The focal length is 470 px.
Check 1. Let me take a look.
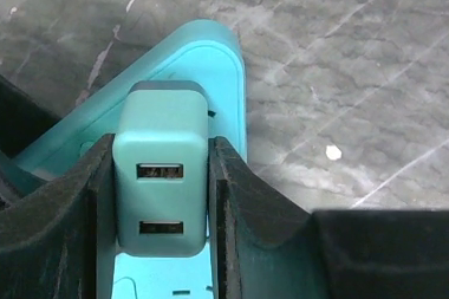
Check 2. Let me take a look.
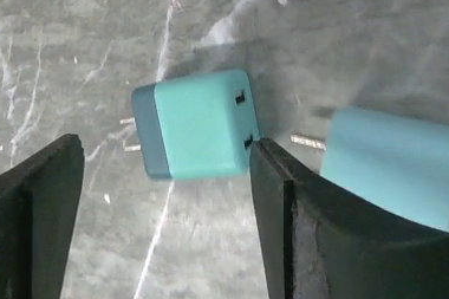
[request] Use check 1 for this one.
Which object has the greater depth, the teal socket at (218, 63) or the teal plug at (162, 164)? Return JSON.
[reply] {"value": "teal socket"}
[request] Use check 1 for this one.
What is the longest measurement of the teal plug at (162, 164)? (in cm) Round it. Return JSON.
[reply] {"value_cm": 5}
